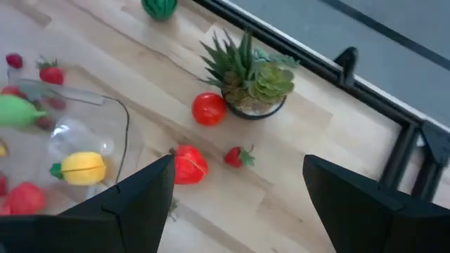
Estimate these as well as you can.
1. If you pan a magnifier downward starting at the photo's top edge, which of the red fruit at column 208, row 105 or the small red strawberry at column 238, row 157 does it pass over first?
the red fruit
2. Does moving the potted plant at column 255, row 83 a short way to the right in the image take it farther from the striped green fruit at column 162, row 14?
yes
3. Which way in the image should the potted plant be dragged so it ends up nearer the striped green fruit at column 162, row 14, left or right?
left
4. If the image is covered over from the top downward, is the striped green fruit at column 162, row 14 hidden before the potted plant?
yes
